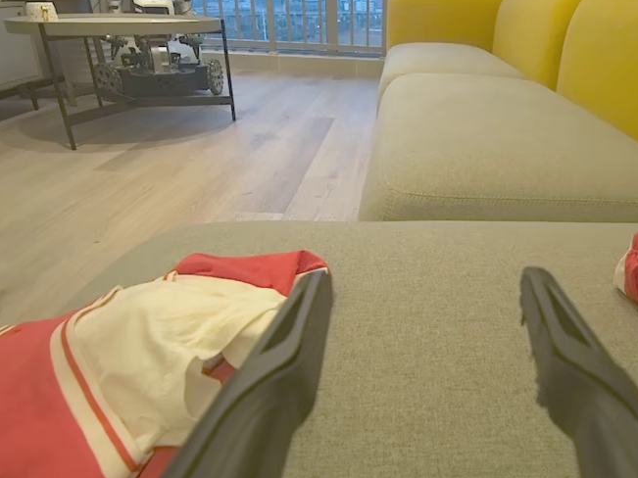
Question: What's the distance to pixel 417,341 from the camera position?
A. 1.853 meters B. 1.034 meters C. 0.321 meters D. 0.576 meters
Answer: C

Question: Find the distance between pixel 605,98 and pixel 467,106.
A. 0.815 meters B. 0.444 meters
Answer: B

Question: Does pixel 81,180 sit beyond the 4 meters mark from the camera?
A. No B. Yes
Answer: A

Question: Say the depth of pixel 121,107.
A. 2.340 meters B. 1.070 meters
Answer: A

Question: Is pixel 467,106 less than 0.7 meters from the camera?
A. No B. Yes
Answer: A

Question: Distance of pixel 605,98 from the lens?
A. 1.846 meters B. 1.152 meters
Answer: B

Question: farther from camera: pixel 441,114 or pixel 128,244?
A. pixel 128,244 B. pixel 441,114
Answer: A

Question: I want to know how far pixel 441,114 is from pixel 417,341.
A. 0.779 meters B. 0.182 meters C. 0.376 meters
Answer: A

